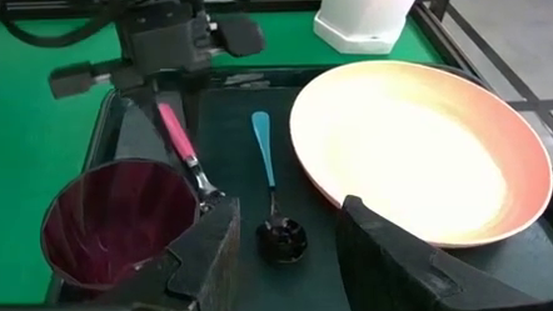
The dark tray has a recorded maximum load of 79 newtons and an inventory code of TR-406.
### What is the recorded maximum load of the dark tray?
The recorded maximum load of the dark tray is 79 newtons.

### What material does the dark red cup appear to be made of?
It appears to be made of translucent plastic or glass.

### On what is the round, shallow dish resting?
The round, shallow dish is resting on a dark tray.

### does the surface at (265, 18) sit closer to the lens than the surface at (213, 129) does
no

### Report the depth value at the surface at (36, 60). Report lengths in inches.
20.1 inches

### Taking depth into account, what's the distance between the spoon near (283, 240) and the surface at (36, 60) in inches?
16.1 inches

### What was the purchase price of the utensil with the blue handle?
Cannot be determined from the photo.

